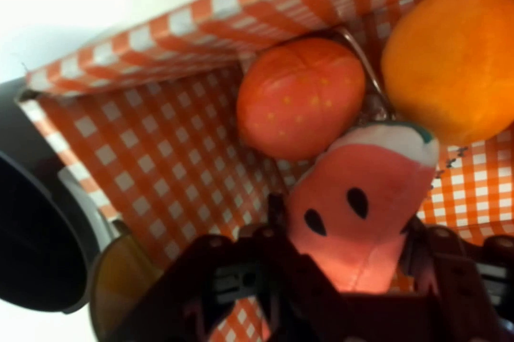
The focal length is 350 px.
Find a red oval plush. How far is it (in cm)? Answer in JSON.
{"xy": [301, 99], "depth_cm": 12.3}
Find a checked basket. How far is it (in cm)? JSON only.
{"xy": [149, 161], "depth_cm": 12.3}
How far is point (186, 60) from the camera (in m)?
0.102
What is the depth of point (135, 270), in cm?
10.7
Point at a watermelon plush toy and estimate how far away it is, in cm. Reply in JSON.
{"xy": [377, 185], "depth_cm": 12.3}
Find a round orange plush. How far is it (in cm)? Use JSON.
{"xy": [468, 71], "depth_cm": 11.6}
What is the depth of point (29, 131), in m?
0.143
